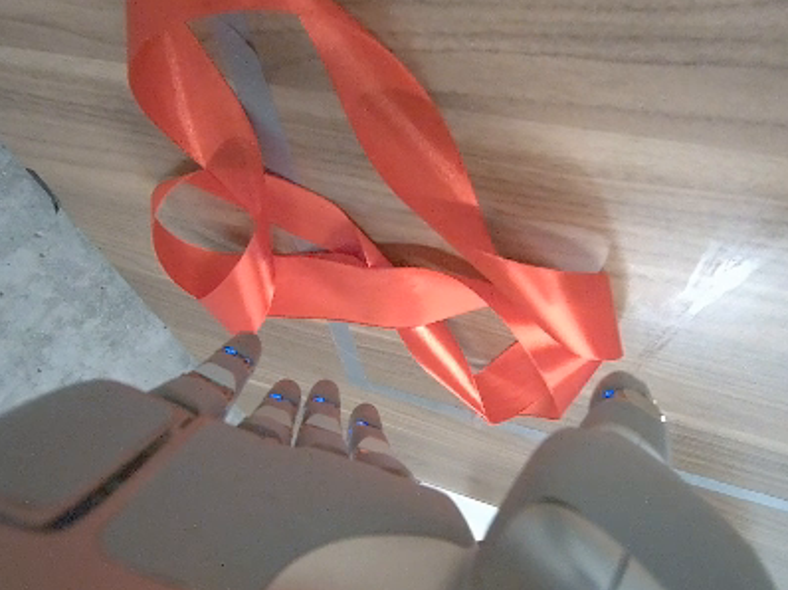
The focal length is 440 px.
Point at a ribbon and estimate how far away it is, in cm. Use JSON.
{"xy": [337, 282], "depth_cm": 26.1}
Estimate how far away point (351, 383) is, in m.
0.416
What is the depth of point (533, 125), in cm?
16.7
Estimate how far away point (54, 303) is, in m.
0.352
